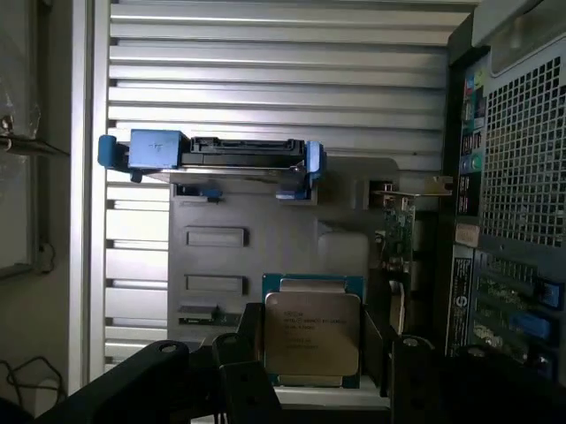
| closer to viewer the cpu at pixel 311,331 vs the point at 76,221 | the cpu at pixel 311,331 |
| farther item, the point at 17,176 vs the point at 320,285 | the point at 17,176 |
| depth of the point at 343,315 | 14.3 centimeters |
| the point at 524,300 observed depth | 22.3 centimeters |
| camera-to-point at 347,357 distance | 14.2 centimeters |
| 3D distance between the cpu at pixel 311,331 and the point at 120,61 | 32.9 centimeters |
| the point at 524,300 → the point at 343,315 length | 15.4 centimeters |
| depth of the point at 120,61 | 34.0 centimeters |
